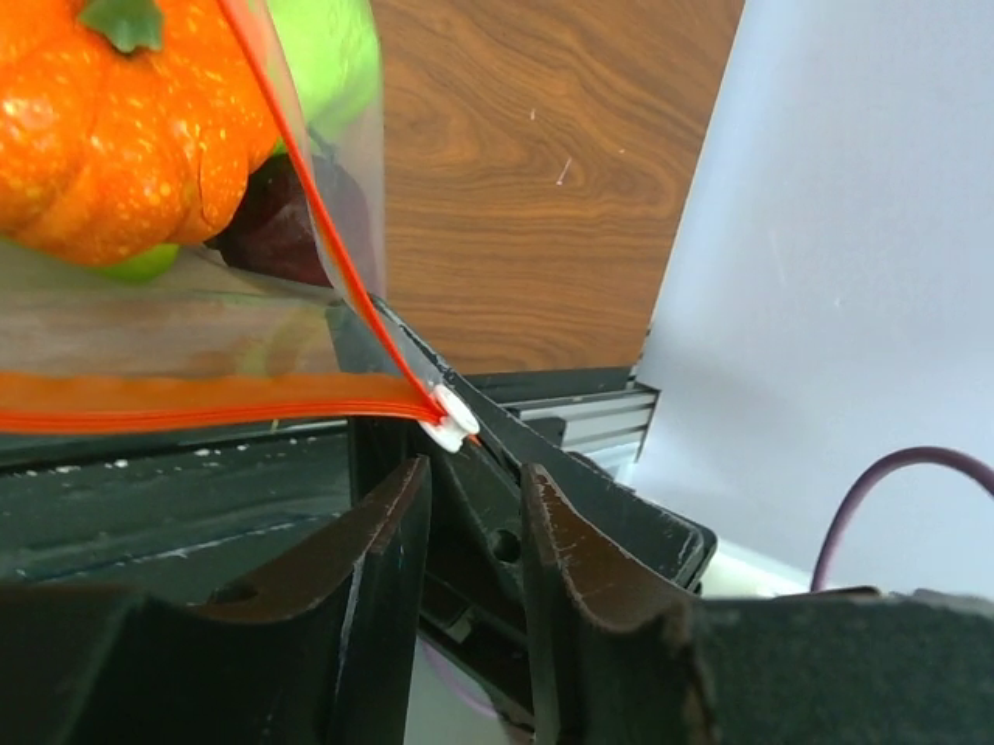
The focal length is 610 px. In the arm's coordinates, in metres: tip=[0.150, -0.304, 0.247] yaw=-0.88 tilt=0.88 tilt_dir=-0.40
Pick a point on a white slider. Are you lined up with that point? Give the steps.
White slider: at (457, 416)
Going straight down, the gripper lands at: (131, 273)
Gap right in the picture ≈ 0.013 m
Gap up in the picture ≈ 0.003 m
Picture right, in the arm's axes = (cos(yaw), sin(yaw)) = (cos(-0.88), sin(-0.88)) = (0.637, -0.771)
Picture up, in the arm's axes = (-sin(yaw), cos(yaw)) = (0.771, 0.637)
Move = gap right × picture right + gap up × picture up = 0.013 × (0.637, -0.771) + 0.003 × (0.771, 0.637) = (0.011, -0.008) m
Goal = tip + move = (0.150, -0.304) + (0.011, -0.008) = (0.161, -0.312) m
Length of the move = √(0.011² + (-0.008)²) = 0.014 m
Lined up (within 0.02 m)? 0.014 < 0.02, so yes
